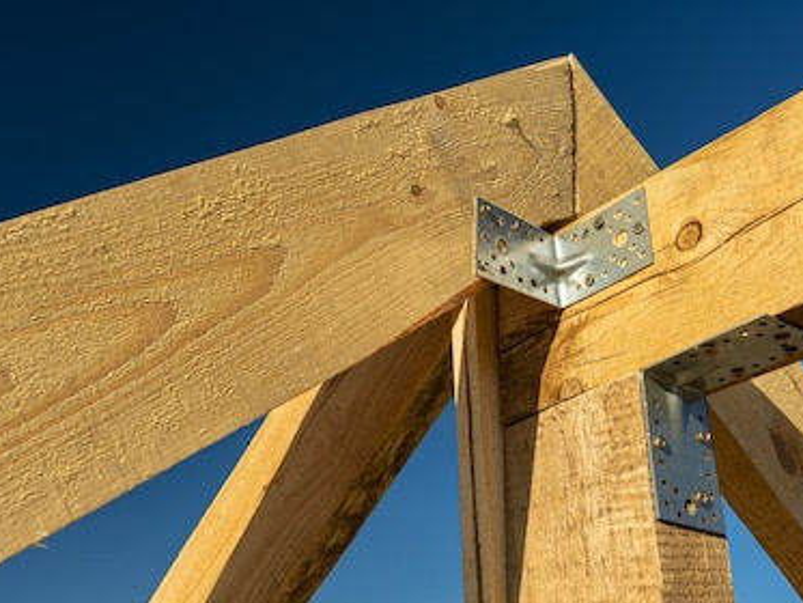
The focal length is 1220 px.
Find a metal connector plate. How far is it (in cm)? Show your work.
Location: (694, 414)
Edges: (657, 513), (761, 317)
Apparent size = sqrt((761 - 657)^2 + (513 - 317)^2) = 222 px
Physical size: about 11.5 cm
Distance = focal length * physical size / apparent size = 1220 * 11.5 / 222 = 63.2 cm
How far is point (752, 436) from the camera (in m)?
0.77
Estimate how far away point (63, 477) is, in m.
0.51
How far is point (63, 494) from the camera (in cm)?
51.0
